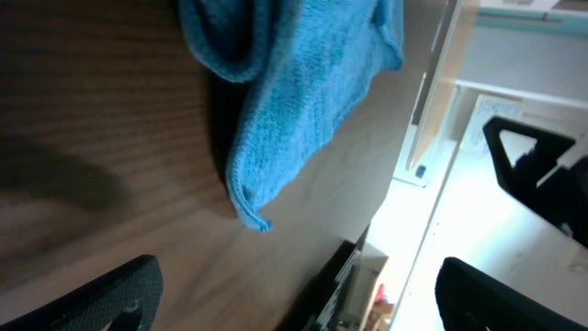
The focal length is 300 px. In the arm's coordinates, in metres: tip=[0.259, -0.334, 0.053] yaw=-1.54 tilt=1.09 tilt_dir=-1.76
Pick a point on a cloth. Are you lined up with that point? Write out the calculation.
Cloth: at (307, 49)
Spot straight below the gripper: (148, 200)
Offset right in the picture ≈ 0.081 m
Offset up in the picture ≈ 0.044 m
Picture right, in the arm's axes = (cos(yaw), sin(yaw)) = (cos(-1.54), sin(-1.54)) = (0.031, -1.000)
Picture up, in the arm's axes = (-sin(yaw), cos(yaw)) = (1.000, 0.031)
Move = offset right × picture right + offset up × picture up = 0.081 × (0.031, -1.000) + 0.044 × (1.000, 0.031) = (0.047, -0.080) m
New position = tip + move = (0.259, -0.334) + (0.047, -0.080) = (0.306, -0.414) m
Distance to move = √(0.047² + (-0.080)²) = 0.093 m
Lined up (within 0.02 m)? 0.093 ≥ 0.02, so no
